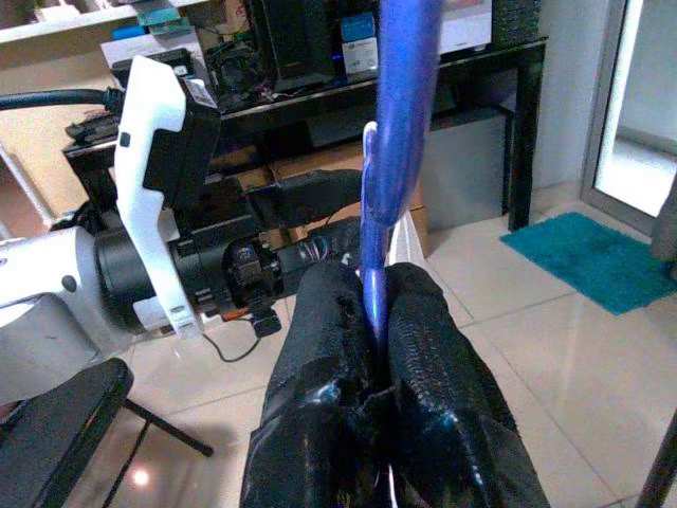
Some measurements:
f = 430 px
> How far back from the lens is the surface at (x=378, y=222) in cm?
Roughly 7.0 cm from the viewpoint.
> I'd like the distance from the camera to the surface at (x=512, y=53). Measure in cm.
120.2 cm, roughly.
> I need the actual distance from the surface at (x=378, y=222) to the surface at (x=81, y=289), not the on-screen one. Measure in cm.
Somewhere around 15.7 cm.
